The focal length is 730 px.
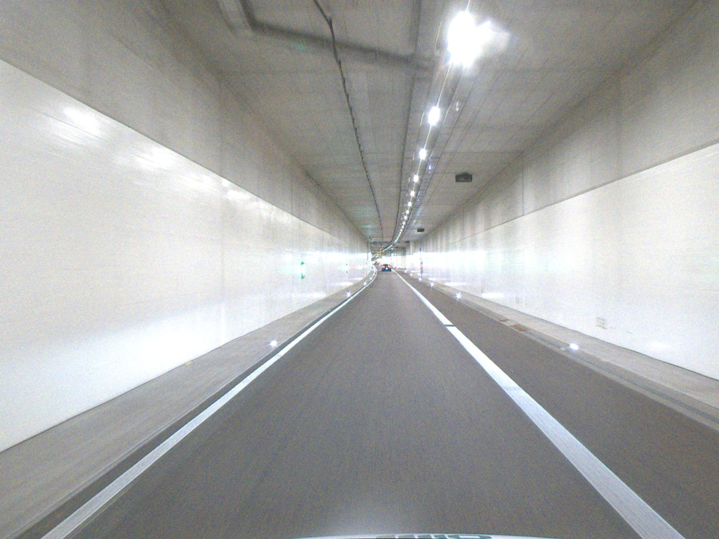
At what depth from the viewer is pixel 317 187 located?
104 ft

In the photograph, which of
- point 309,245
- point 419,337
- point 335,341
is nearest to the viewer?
point 335,341

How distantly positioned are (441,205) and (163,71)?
3410 centimetres

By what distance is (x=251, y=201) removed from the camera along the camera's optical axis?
1654 centimetres

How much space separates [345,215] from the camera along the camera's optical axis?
50.5 metres

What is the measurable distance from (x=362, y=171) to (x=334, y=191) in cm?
722

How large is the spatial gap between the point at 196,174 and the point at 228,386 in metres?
4.02

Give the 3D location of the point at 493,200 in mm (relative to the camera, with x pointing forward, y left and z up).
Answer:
(30610, -5683, 2802)

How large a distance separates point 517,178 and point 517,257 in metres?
2.60

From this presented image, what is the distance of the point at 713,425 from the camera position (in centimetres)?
705

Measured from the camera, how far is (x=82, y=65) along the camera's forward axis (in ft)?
24.8

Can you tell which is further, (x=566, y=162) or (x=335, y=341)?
(x=566, y=162)

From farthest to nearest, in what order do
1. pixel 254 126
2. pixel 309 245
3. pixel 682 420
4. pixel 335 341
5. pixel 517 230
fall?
pixel 309 245 → pixel 517 230 → pixel 254 126 → pixel 335 341 → pixel 682 420

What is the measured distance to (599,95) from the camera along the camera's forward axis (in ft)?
48.5

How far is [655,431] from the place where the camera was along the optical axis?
6.81 meters

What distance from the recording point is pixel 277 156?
20.6 meters

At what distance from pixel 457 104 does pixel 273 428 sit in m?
10.3

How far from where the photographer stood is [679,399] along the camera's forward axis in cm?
836

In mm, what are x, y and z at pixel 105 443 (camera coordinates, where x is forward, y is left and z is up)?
(6202, 2121, -1389)

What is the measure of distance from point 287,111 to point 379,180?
556 inches

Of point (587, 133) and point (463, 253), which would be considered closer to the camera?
point (587, 133)

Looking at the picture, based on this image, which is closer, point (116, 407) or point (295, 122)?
point (116, 407)

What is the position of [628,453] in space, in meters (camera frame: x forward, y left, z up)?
(5.97, -2.25, -1.46)
